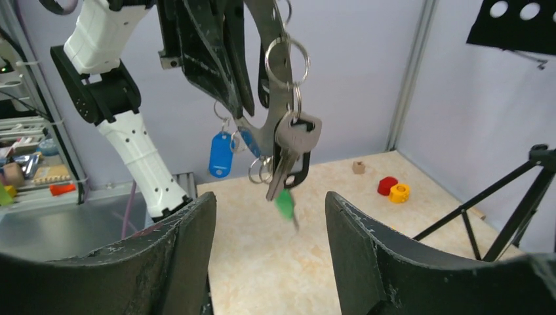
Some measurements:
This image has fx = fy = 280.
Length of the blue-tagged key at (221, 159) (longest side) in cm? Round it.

5

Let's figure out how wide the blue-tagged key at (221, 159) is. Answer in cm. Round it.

2

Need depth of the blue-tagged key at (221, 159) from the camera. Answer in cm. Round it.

28

